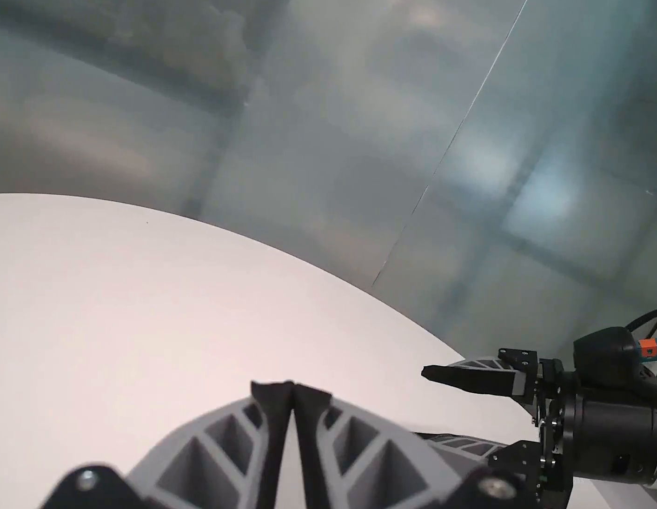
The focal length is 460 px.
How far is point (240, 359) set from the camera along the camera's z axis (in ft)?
1.503

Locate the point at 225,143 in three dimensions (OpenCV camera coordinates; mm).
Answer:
(-197, -219, 874)

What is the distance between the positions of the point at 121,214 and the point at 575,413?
24.48 inches

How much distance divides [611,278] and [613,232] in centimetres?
18.1

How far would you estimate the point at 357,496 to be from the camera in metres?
0.081

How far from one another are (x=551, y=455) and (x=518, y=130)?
95.9 cm

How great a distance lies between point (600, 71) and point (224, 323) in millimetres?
1128

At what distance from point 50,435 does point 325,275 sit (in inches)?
24.70

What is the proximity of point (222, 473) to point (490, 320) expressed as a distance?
1352 mm

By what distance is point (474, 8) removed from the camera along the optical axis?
92.1 cm

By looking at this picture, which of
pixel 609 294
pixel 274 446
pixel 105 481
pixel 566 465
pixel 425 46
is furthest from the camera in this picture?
pixel 609 294

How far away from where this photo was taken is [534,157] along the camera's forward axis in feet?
3.717

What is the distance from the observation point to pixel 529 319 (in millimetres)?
1396

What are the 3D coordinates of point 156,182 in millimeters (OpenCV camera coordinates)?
(-333, -144, 860)

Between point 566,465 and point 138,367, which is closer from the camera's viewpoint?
point 566,465

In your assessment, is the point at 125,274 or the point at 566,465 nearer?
the point at 566,465

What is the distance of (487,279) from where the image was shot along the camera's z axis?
4.117 feet

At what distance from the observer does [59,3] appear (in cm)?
67.1

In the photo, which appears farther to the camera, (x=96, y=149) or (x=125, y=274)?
(x=96, y=149)

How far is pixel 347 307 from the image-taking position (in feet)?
2.495

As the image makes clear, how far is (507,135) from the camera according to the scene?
1078 mm

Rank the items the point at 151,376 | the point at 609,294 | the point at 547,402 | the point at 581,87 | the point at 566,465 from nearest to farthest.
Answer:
1. the point at 566,465
2. the point at 547,402
3. the point at 151,376
4. the point at 581,87
5. the point at 609,294

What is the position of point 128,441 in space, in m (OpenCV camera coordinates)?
(-0.138, 0.130, 0.294)
